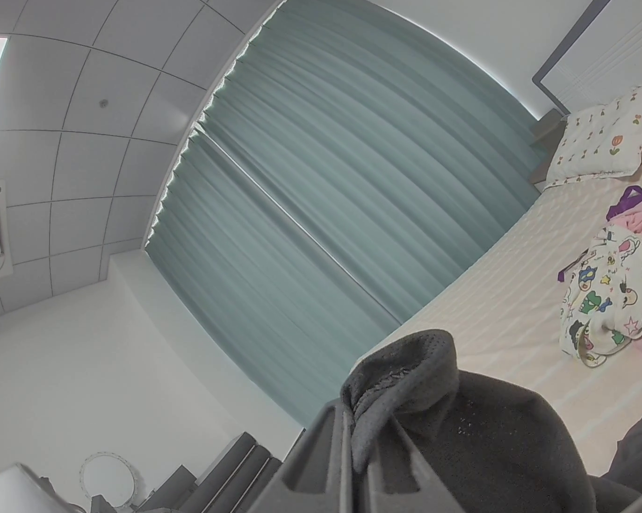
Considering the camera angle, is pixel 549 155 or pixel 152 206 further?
pixel 152 206

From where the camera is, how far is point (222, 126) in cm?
198.5

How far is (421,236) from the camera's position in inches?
60.50

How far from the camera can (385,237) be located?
1.63 meters

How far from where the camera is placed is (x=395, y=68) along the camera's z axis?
139.7cm

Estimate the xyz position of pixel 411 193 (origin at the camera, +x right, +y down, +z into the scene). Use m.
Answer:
(0.590, -0.426, 1.517)

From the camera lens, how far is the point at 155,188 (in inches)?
90.42

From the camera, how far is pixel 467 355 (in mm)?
587

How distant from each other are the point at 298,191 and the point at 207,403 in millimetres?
2136

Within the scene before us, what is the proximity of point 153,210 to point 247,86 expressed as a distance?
1682mm

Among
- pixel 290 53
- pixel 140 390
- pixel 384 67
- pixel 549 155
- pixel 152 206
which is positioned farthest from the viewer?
pixel 152 206

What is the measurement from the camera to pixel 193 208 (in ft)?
7.42

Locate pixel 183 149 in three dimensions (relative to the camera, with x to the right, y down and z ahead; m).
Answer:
(-1.387, -1.082, 2.192)

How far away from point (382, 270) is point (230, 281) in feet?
4.66

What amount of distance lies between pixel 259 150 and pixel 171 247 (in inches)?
59.33

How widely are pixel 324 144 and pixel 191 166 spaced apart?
4.607 feet

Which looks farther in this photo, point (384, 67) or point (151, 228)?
point (151, 228)

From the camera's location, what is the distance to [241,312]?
7.372 feet

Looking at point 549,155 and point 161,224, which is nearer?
point 549,155

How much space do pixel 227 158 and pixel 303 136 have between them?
0.74 metres

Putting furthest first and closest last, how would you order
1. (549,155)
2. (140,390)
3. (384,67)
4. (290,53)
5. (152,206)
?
(152,206)
(140,390)
(290,53)
(384,67)
(549,155)

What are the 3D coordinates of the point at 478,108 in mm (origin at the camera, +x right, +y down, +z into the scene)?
(1000, -999, 1254)

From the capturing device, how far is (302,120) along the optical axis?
1706 mm
